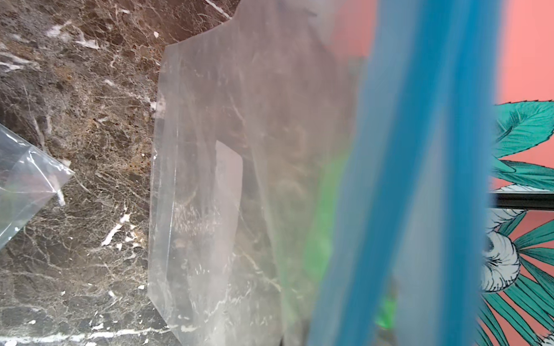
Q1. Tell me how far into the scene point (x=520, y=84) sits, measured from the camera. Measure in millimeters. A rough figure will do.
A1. 441

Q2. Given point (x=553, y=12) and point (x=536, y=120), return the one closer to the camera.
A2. point (x=553, y=12)

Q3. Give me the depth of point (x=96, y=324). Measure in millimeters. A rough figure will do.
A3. 321

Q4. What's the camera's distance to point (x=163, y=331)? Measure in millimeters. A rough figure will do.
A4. 353

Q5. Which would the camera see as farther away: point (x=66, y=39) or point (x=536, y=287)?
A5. point (x=536, y=287)

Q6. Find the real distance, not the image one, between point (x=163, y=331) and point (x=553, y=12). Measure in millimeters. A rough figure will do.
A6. 622

